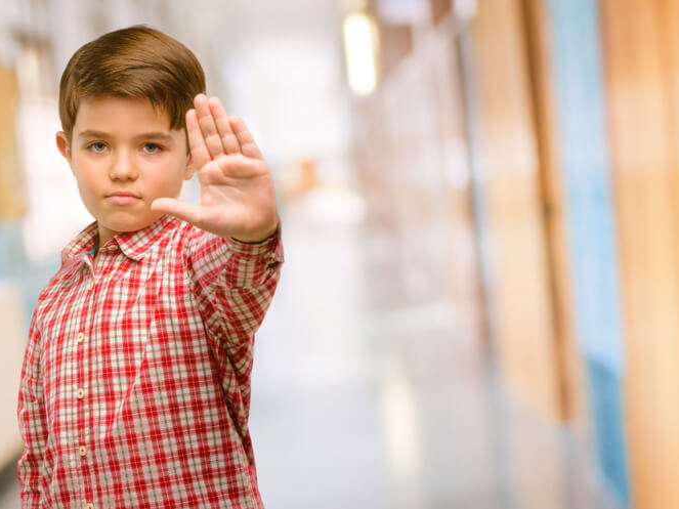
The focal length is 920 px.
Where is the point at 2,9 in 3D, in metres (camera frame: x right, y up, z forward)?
(-1.71, 1.24, 4.64)

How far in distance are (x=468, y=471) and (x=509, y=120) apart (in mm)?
1952

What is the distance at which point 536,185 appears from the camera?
4445 millimetres

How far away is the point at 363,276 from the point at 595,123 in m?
8.09

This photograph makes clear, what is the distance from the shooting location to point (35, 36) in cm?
472

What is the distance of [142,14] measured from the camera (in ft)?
16.0

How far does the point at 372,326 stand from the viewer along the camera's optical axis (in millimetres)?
7699

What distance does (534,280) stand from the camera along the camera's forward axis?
4625 mm

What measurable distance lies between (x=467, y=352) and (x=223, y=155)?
5.75m

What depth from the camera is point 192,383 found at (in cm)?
89

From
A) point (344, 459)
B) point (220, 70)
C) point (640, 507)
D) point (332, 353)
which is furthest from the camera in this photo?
point (220, 70)

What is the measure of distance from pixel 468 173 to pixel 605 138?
3370mm

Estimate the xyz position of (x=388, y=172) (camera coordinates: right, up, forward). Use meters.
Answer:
(0.74, 1.24, 13.92)

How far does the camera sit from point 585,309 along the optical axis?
3864 mm

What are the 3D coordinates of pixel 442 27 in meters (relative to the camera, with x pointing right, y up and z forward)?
(0.78, 1.72, 6.99)

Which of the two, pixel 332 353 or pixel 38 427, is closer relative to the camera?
pixel 38 427

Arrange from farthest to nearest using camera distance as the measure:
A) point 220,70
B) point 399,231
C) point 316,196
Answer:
point 316,196, point 399,231, point 220,70

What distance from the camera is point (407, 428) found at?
4.51m

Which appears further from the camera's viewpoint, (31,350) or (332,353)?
(332,353)

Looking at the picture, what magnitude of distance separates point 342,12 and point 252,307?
12801 millimetres

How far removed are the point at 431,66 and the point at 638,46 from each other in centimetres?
512

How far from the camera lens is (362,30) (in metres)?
10.1

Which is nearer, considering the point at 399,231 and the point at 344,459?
the point at 344,459
